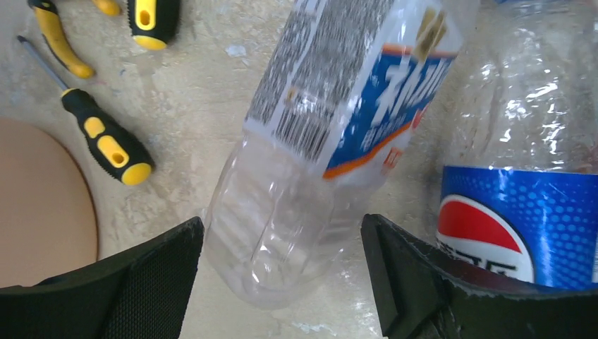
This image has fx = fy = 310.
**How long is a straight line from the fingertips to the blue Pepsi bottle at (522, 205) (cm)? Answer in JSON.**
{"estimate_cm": 9.5}

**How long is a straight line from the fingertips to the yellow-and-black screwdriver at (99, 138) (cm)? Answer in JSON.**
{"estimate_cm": 16.2}

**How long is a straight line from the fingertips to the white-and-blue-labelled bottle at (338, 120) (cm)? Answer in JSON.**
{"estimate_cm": 6.2}

